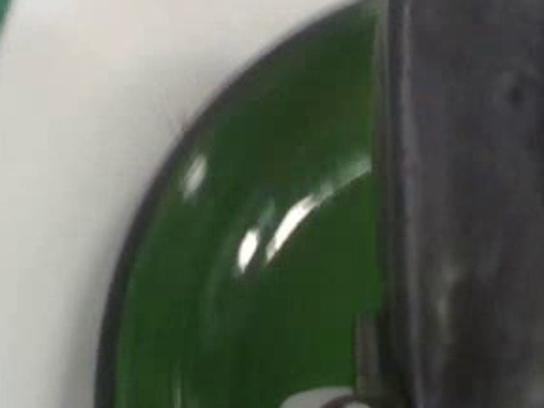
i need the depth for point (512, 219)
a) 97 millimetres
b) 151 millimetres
b
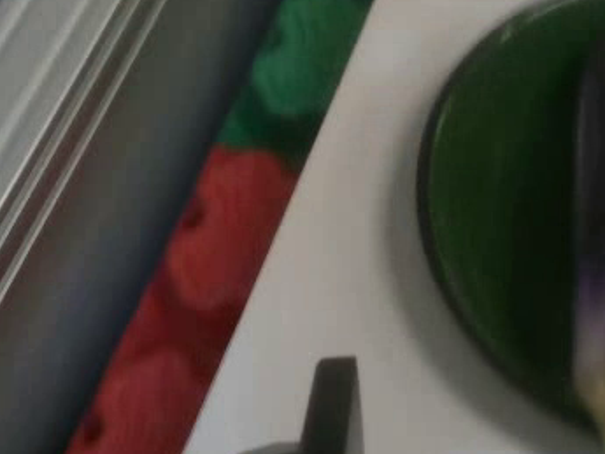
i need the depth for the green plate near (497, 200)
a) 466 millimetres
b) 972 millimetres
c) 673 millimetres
a
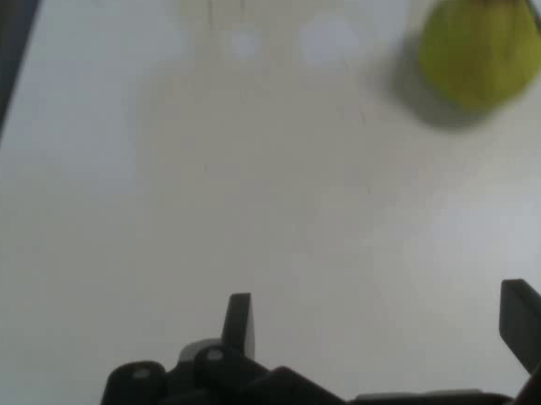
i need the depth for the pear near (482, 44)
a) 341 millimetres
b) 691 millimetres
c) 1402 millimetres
a
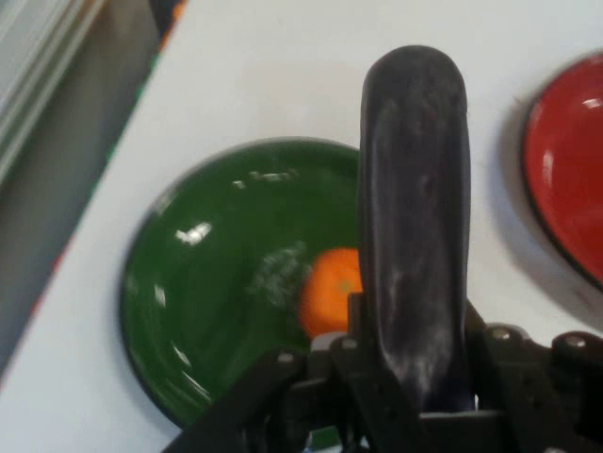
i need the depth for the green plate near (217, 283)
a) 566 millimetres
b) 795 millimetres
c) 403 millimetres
c
